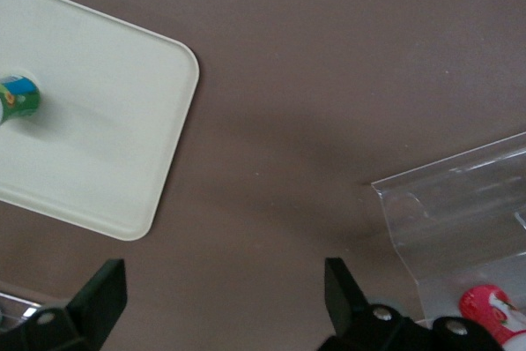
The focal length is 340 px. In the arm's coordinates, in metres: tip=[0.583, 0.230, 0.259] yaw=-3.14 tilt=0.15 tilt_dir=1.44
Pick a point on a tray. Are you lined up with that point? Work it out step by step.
Tray: at (84, 163)
Spot straight below the gripper: (244, 126)
Error right in the picture ≈ -0.206 m
Error up in the picture ≈ -0.043 m
Picture right, in the arm's axes = (cos(yaw), sin(yaw)) = (cos(-3.14), sin(-3.14)) = (-1.000, -0.002)
Picture up, in the arm's axes = (-sin(yaw), cos(yaw)) = (0.002, -1.000)
Move = error right * picture right + error up * picture up = -0.206 * (-1.000, -0.002) + (-0.043) * (0.002, -1.000) = (0.206, 0.043) m
Goal = tip + move = (0.583, 0.230) + (0.206, 0.043) = (0.789, 0.273) m
Distance to move = sqrt(0.206^2 + 0.043^2) = 0.210 m
Lined up (within 0.02 m)? 0.210 >= 0.02, so no
